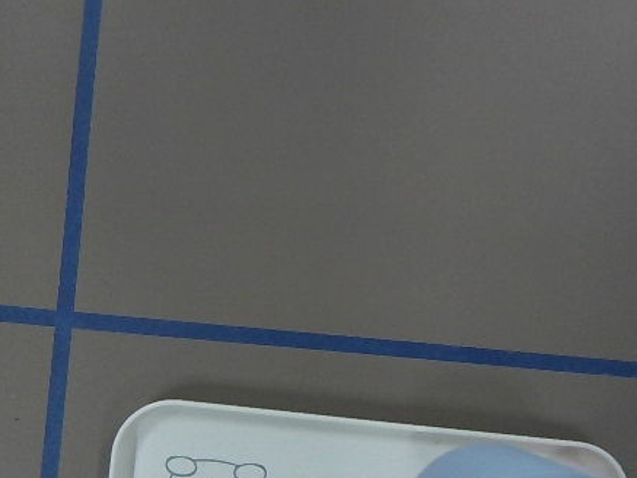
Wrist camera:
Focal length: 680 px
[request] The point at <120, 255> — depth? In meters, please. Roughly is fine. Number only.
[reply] 0.41
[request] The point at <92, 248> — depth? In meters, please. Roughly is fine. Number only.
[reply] 0.41
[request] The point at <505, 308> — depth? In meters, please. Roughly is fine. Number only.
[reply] 0.41
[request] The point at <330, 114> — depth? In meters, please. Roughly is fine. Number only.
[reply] 0.41
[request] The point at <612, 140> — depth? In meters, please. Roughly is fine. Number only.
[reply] 0.41
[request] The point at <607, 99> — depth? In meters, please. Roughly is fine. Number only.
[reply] 0.41
